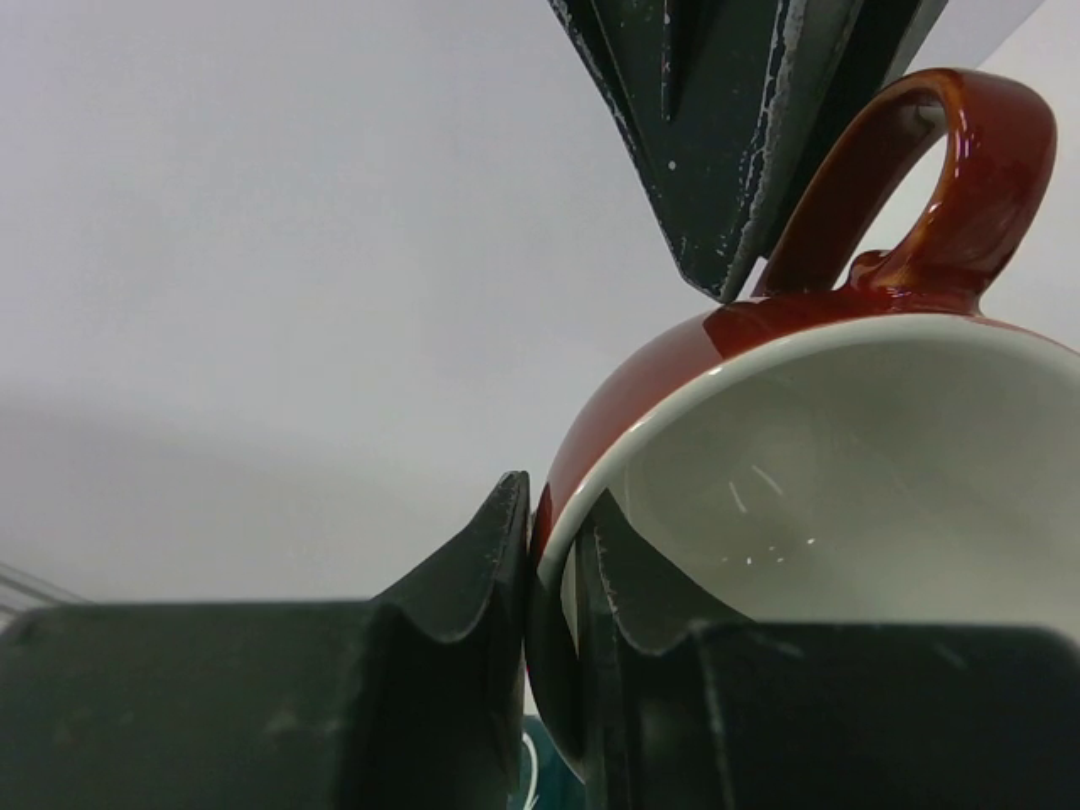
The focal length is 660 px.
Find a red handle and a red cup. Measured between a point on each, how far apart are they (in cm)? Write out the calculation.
Red handle: at (966, 237), depth ≈ 9.7 cm
Red cup: at (853, 451), depth ≈ 14.9 cm
Difference in the image plane ≈ 3.6 cm
Depth difference = 14.9 - 9.7 = 5.2 cm
Straight-line distance = √(difference in the image plane² + depth difference²) = √(3.6² + 5.2²) = 6.3 cm
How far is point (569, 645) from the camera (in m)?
0.11
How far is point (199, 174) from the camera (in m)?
0.48
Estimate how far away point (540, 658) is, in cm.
11.0
